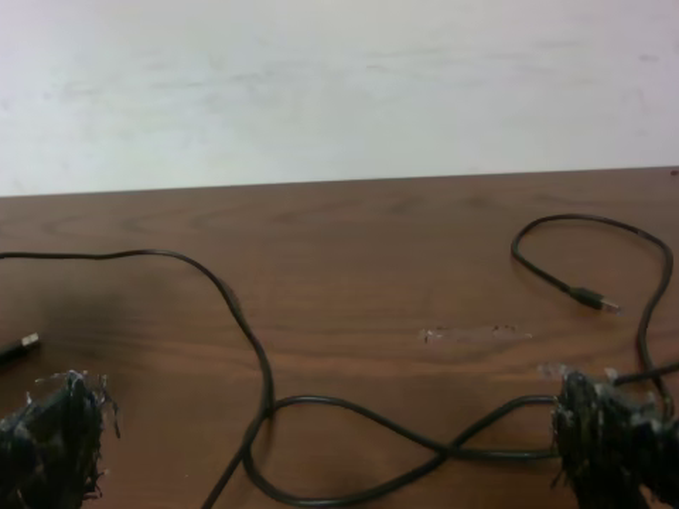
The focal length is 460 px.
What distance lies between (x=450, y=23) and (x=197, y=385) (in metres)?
0.450

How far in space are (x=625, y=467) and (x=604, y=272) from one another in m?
0.372

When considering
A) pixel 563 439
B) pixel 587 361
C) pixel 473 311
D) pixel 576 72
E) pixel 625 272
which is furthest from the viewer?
pixel 576 72

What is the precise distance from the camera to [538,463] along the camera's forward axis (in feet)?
0.845

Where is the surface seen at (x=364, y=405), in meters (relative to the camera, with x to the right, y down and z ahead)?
(0.016, 0.097, 0.298)

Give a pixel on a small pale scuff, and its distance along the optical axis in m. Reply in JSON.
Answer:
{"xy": [477, 335], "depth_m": 0.347}

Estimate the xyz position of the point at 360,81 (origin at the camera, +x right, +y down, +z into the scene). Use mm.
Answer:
(24, -203, 539)

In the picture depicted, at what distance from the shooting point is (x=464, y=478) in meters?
0.252

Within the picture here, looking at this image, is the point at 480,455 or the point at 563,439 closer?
the point at 563,439

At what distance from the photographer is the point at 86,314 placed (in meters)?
0.398

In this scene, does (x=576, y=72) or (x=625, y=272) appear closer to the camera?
(x=625, y=272)

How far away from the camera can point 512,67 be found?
20.61 inches

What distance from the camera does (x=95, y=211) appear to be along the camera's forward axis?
23.16 inches

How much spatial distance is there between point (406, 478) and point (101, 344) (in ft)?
0.856

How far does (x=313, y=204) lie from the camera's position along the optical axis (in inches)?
21.87

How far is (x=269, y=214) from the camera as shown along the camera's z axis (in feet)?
1.776

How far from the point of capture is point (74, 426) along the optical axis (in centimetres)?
8.4

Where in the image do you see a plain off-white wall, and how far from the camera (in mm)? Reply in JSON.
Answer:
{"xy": [294, 85], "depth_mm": 547}

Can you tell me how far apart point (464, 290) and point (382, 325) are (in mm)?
82
